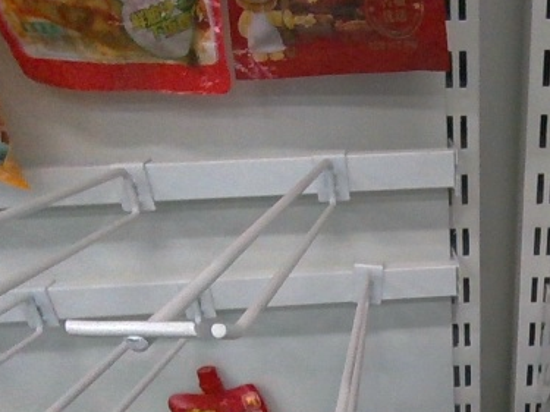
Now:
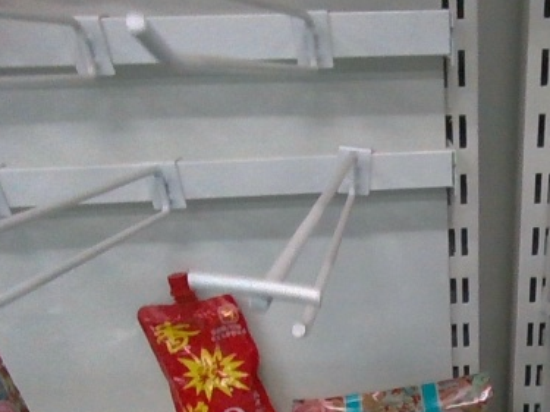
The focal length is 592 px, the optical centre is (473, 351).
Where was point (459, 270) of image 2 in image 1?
[462, 358]
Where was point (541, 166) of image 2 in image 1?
[537, 271]
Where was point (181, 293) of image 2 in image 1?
[208, 386]
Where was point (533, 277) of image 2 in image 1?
[529, 365]
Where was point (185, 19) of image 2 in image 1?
[220, 167]
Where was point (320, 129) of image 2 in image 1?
[337, 247]
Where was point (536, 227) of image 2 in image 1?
[532, 322]
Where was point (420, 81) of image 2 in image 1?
[427, 202]
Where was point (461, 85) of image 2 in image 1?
[464, 203]
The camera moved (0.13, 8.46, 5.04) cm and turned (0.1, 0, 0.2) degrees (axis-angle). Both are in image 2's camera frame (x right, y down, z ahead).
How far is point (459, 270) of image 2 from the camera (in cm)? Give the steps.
Same point in image 1: (462, 358)
Lens distortion: small
Corrected for the turn = (462, 358) rotated by (-0.1, 0, -0.2) degrees = (462, 359)
Disparity in y = 359 - 270 = 89 px
Pixels from centre = 359 - 351 = 8 px
Depth = (focal length * move down - pixels from centre * move ahead) / disparity = (592 * 8.46 - 8 * 5.04) / 89 = (5008.32 - 40.32) / 89 = 4968 / 89 = 55.8 cm
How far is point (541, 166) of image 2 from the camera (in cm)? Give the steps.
Same point in image 1: (537, 271)
Lens distortion: small
Corrected for the turn = (537, 271) rotated by (-0.1, 0, -0.2) degrees = (537, 272)
Disparity in y = 272 - 166 = 106 px
Pixels from centre = 272 - 351 = -79 px
Depth = (focal length * move down - pixels from centre * move ahead) / disparity = (592 * 8.46 - (-79) * 5.04) / 106 = (5008.32 - (-398.16)) / 106 = 5406.48 / 106 = 51.0 cm
